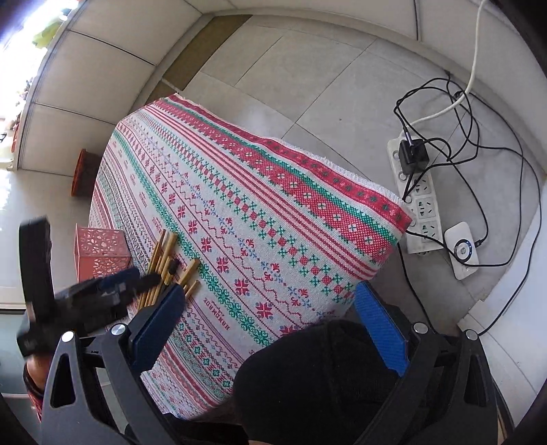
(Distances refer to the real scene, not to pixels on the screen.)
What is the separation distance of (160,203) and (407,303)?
17.57 inches

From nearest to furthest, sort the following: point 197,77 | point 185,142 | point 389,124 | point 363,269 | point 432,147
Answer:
point 363,269
point 185,142
point 432,147
point 389,124
point 197,77

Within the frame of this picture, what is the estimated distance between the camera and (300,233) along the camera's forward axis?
0.510 ft

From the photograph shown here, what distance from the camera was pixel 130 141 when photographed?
14.06 inches

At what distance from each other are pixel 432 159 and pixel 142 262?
21.01 inches

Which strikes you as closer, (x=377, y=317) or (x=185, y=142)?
(x=377, y=317)

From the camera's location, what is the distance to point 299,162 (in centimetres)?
17.9

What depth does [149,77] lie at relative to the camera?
2.676ft

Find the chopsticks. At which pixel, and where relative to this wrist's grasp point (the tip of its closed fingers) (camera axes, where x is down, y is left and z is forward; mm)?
[164,253], offset (-2, 134, 111)

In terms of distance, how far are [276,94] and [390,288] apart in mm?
535

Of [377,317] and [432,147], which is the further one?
[432,147]

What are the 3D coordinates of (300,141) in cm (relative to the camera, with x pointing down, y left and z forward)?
(-19.3, -7.0, 45.1)

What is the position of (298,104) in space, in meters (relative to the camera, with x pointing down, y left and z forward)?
(-0.300, -0.071, 0.456)

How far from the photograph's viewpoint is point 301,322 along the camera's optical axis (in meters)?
0.15

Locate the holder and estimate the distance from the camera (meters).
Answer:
(101, 251), 0.260 meters

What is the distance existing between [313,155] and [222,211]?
0.323 feet

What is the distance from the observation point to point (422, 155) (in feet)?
0.78

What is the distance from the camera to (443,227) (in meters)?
0.29

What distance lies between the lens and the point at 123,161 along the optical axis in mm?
362

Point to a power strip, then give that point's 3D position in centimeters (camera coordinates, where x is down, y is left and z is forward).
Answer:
(420, 205), at (-3.6, -25.9, 29.4)
